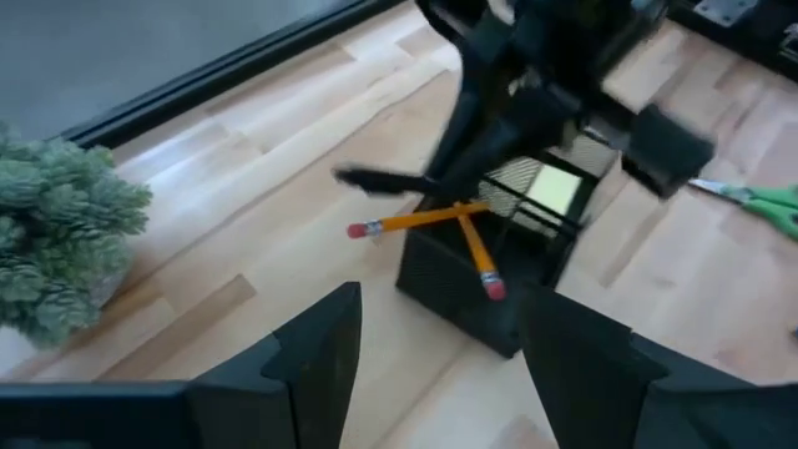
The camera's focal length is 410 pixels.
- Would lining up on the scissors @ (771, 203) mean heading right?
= Yep.
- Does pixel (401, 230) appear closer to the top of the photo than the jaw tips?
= Yep.
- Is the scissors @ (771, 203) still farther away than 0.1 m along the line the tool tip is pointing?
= Yep.
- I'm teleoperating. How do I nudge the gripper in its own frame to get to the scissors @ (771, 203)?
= 0.346 m right / 0.054 m down / 0.276 m forward.
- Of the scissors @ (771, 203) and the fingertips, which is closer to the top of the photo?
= The scissors @ (771, 203).
